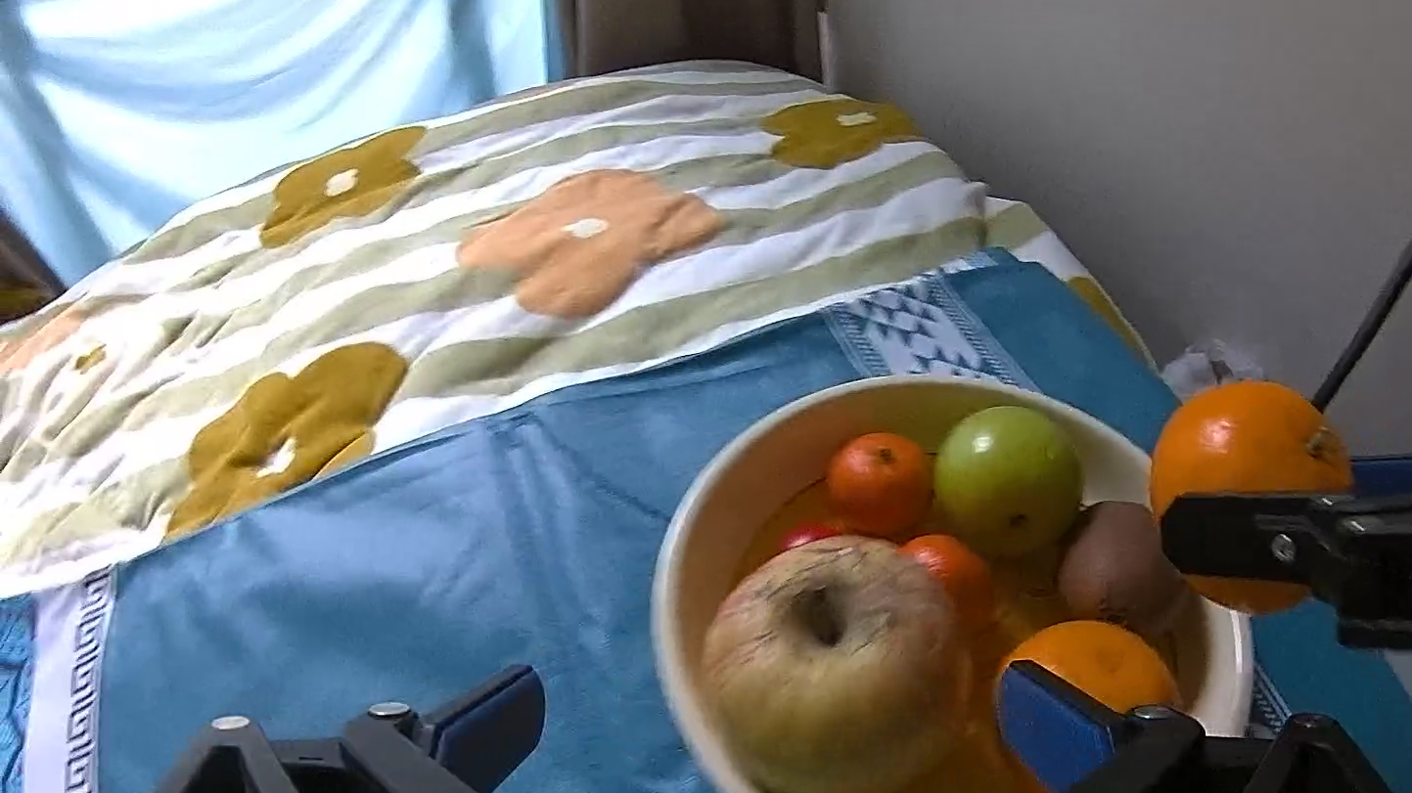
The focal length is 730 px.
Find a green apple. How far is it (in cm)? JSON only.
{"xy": [1008, 474], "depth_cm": 23.3}
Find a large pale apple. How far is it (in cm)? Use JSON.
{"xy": [834, 659], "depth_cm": 17.7}
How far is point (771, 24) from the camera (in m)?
1.231
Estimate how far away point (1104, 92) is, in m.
0.758
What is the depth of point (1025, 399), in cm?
27.8
